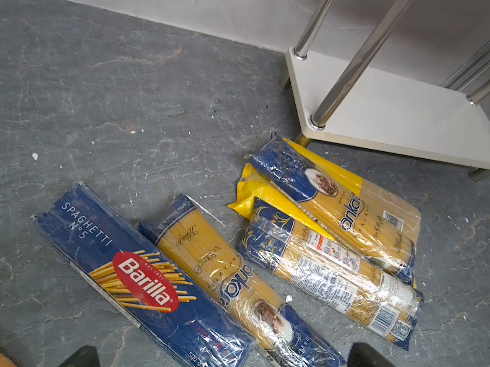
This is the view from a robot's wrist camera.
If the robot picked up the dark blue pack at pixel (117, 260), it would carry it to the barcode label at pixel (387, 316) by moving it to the right in the frame.
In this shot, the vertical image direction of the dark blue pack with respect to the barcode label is up.
